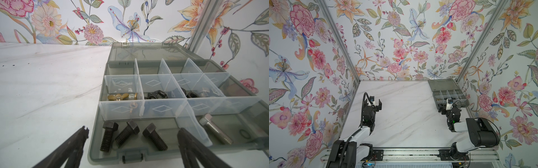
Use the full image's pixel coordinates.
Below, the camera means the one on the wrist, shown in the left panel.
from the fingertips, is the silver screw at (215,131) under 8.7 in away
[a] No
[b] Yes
[b] Yes

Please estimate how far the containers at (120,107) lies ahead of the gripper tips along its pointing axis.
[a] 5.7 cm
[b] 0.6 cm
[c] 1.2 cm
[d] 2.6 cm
[a] 5.7 cm

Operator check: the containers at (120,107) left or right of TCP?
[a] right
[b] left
[b] left

